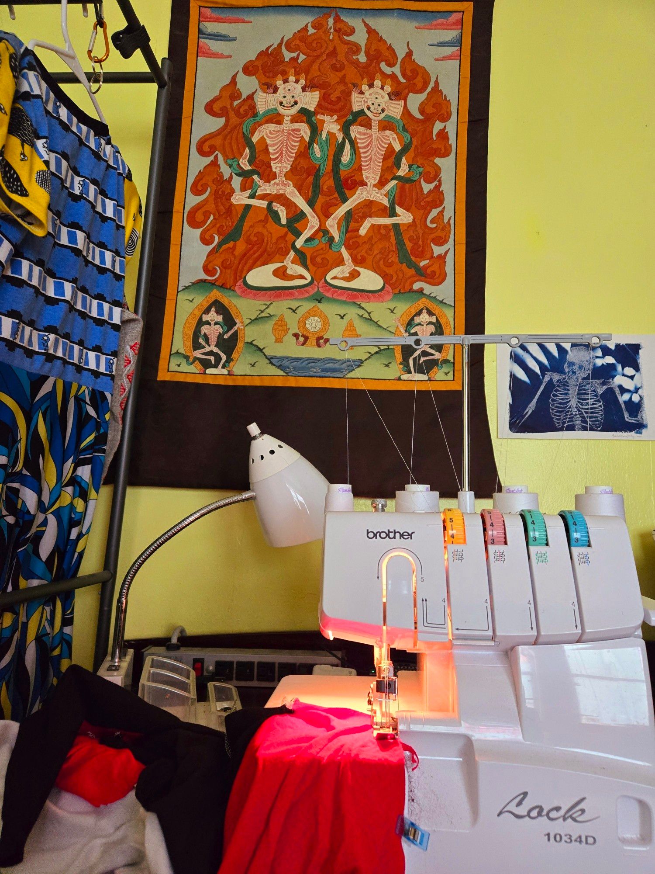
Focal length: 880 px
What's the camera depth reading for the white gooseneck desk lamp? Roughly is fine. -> 93 cm
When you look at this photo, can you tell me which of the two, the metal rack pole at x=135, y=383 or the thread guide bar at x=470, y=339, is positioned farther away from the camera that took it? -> the metal rack pole
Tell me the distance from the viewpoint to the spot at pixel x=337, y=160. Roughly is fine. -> 117 cm
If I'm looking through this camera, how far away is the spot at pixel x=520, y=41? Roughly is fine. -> 120 cm
